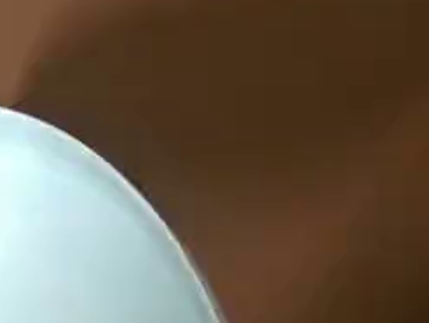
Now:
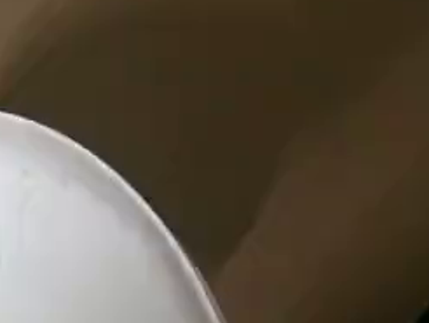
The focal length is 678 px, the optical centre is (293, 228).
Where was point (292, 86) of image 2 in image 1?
[274, 14]
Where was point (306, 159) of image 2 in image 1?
[298, 106]
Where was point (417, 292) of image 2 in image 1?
out of view
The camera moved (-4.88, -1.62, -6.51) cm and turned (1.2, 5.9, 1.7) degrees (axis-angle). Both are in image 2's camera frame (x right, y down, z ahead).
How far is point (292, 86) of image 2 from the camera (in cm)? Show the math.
Match in image 1: (274, 14)
Lens distortion: small
Without the rotation = (274, 14) rotated by (-1.2, -5.9, -1.7) degrees = (198, 29)
Parallax in x = 198 − 292 = -94 px
Pixels from centre = 198 − 293 = -95 px
Depth = (focal length × move right − pixels from centre × move ahead) / parallax = (678 × (-4.88) − (-95) × (-6.51)) / (-94) = (-3308.64 − 618.45) / (-94) = -3927.09 / (-94) = 41.8 cm
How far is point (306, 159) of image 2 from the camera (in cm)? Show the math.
Match in image 1: (298, 106)
Lens distortion: small
Without the rotation = (298, 106) rotated by (-1.2, -5.9, -1.7) degrees = (225, 121)
Parallax in x = 225 − 306 = -81 px
Pixels from centre = 225 − 293 = -68 px
Depth = (focal length × move right − pixels from centre × move ahead) / parallax = (678 × (-4.88) − (-68) × (-6.51)) / (-81) = (-3308.64 − 442.68) / (-81) = -3751.32 / (-81) = 46.3 cm
